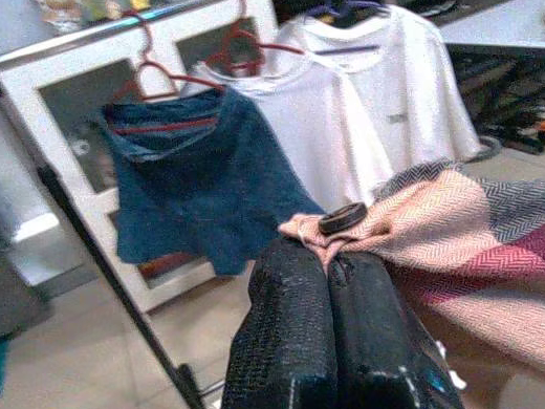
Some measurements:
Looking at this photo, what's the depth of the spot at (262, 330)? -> 64 millimeters
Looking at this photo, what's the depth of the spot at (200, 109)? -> 705 millimeters
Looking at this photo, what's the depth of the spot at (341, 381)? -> 60 millimeters
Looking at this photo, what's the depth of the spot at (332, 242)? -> 90 millimeters
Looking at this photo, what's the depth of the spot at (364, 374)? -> 57 millimeters
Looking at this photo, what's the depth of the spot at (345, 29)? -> 810 millimeters
